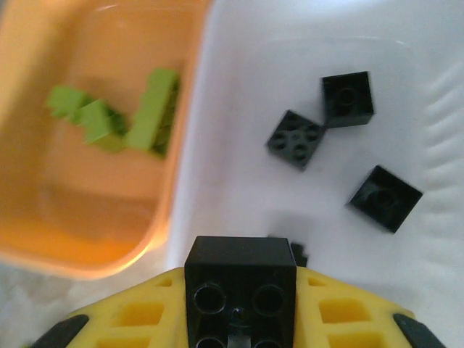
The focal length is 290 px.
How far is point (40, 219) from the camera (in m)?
0.24
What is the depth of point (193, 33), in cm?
17.7
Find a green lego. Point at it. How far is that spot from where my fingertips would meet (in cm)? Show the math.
Where the fingertips would meet: pixel (234, 284), depth ~ 9.3 cm
Green lego: pixel (105, 127), depth ~ 21.4 cm
Ahead = object depth - fingertip depth = 21.4 - 9.3 = 12.1 cm
Right of the fingertips ~ -9.6 cm
Down from the fingertips ~ -7.3 cm
Distance = sqrt(ahead**2 + right**2 + down**2) = sqrt(12.1**2 + (-9.6)**2 + (-7.3)**2) = 17.1 cm
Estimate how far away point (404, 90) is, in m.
0.21
